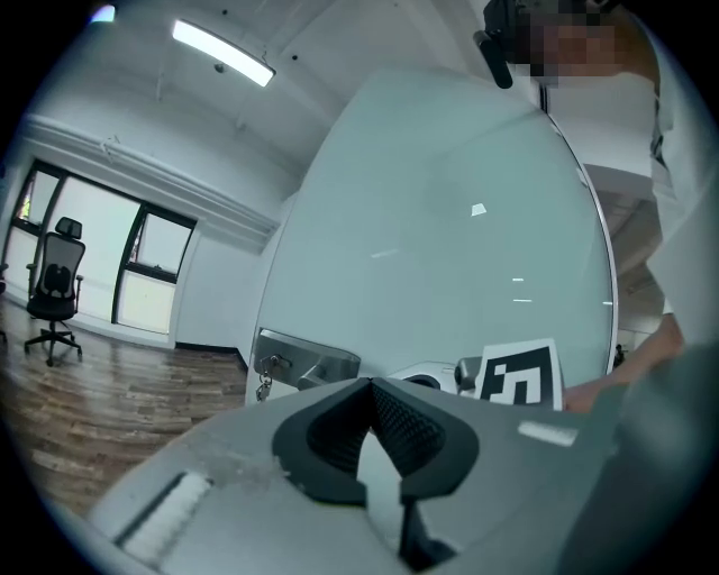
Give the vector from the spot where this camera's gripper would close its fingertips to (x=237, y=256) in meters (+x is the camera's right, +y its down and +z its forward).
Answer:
(-1.702, -0.494, 1.878)

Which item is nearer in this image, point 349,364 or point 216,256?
point 349,364

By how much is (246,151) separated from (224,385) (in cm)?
293.5

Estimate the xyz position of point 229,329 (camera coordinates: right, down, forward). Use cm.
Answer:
(-182.9, 56.5, 196.6)

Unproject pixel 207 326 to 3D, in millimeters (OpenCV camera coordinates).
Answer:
(-2013, 487, 1728)

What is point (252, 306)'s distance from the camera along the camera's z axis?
195.6 cm

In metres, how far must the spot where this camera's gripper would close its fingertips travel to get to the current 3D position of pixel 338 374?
0.16

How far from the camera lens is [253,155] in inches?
70.26

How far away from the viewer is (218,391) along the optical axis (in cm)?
117.0

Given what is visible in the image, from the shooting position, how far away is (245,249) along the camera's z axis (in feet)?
6.76

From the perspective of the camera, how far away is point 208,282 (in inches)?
67.81

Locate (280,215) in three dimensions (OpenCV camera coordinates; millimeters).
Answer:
(-1155, -1045, 2151)

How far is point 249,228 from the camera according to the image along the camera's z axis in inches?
79.44

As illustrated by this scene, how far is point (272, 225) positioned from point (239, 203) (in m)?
0.51

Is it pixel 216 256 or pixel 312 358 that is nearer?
pixel 312 358

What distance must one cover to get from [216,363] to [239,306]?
0.82 metres

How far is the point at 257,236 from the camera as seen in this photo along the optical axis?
214.1cm

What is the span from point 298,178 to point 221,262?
175.5 centimetres

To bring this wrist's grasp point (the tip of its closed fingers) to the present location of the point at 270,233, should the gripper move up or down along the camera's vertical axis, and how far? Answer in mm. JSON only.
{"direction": "up", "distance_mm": 853}

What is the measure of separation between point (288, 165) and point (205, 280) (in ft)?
6.82

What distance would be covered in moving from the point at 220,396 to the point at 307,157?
3.21 meters

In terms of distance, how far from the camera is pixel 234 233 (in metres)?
1.90

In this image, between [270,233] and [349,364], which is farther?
[270,233]

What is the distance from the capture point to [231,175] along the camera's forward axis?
165.1cm
